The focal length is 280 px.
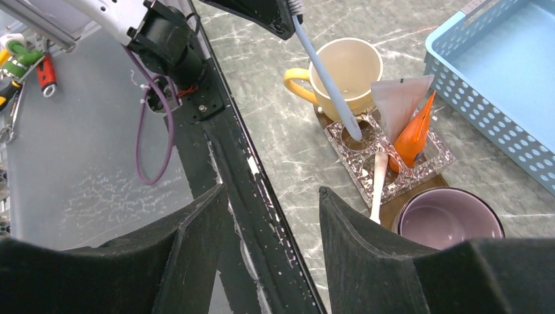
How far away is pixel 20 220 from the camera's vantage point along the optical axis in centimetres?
55.1

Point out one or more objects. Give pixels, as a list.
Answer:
- dark brown tray (393, 210)

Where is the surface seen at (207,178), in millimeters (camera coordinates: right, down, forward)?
(-123, 38, 463)

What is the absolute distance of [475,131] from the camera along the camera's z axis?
0.382m

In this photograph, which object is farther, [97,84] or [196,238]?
[97,84]

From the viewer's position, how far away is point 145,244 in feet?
0.233

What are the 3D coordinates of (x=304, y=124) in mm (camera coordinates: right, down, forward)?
(35, -49, 450)

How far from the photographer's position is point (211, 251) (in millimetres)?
114

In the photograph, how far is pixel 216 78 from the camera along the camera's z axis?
20.30 inches

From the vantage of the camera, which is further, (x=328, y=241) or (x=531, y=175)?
(x=531, y=175)

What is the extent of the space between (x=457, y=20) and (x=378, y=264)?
0.397m

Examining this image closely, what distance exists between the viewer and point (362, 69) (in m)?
0.356

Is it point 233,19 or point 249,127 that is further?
point 233,19

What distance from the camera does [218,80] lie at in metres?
0.514

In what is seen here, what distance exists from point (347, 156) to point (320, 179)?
114 mm

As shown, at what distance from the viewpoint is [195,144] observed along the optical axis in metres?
0.487

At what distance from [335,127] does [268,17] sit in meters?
0.154

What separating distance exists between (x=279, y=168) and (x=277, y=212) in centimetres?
6.7
